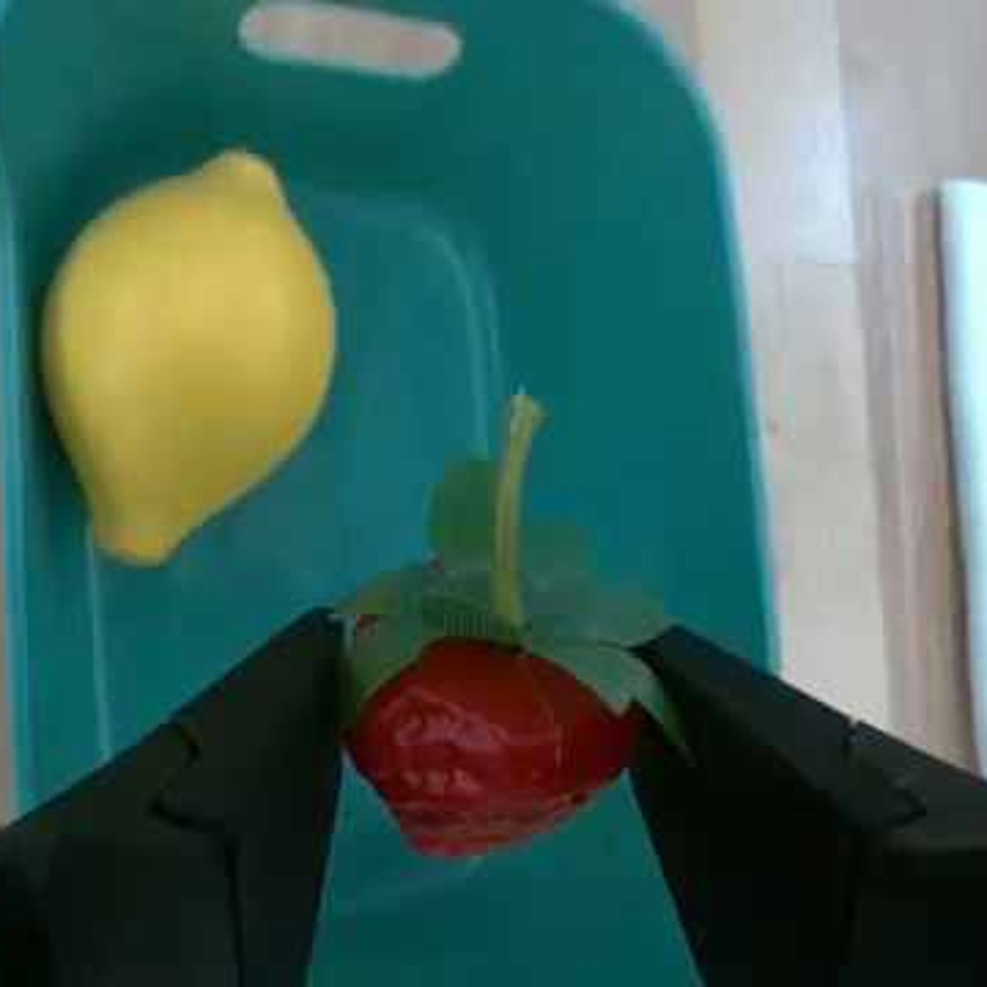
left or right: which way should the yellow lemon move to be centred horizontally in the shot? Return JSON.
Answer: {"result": "right"}
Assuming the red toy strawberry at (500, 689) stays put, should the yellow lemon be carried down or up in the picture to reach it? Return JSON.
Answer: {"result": "down"}
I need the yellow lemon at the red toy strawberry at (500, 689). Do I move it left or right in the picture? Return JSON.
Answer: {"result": "right"}
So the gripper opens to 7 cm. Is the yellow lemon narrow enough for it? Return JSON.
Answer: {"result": true}
